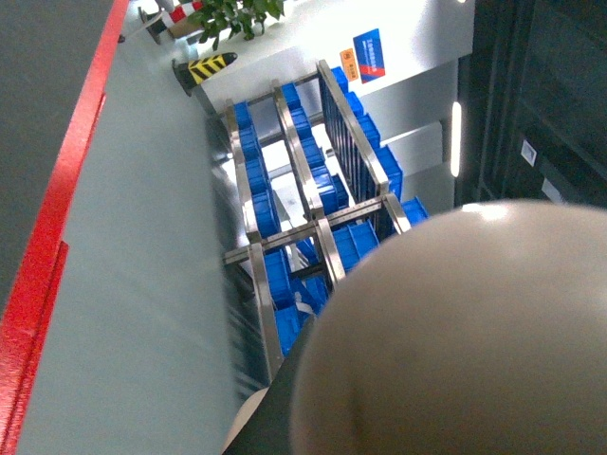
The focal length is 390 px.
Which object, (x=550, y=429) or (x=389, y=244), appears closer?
(x=550, y=429)

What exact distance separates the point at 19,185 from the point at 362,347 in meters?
0.359

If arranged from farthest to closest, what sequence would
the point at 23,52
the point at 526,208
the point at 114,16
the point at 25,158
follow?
the point at 114,16
the point at 23,52
the point at 25,158
the point at 526,208

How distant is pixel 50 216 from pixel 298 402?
13.64 inches

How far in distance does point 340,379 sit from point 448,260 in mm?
33

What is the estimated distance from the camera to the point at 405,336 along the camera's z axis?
0.235 feet

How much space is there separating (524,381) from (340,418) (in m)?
0.034

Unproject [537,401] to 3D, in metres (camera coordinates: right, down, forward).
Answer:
(0.037, 0.028, 0.062)

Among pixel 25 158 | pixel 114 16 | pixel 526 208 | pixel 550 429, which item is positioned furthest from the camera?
pixel 114 16

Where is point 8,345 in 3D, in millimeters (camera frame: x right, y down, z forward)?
(-205, 76, 252)

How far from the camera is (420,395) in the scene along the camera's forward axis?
6.6cm

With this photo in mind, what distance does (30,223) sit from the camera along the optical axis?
31.4 centimetres

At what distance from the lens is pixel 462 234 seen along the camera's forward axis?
80 mm

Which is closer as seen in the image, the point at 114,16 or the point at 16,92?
the point at 16,92

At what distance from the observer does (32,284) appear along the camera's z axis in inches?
11.45

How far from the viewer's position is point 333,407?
0.249 feet

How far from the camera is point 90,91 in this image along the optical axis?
0.487 meters

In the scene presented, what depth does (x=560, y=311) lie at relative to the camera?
2.58 inches

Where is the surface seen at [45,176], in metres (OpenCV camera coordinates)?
(-0.250, -0.053, 0.353)

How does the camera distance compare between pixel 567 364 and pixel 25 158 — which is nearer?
pixel 567 364

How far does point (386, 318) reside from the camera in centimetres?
7.5

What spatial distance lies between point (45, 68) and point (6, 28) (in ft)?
0.146
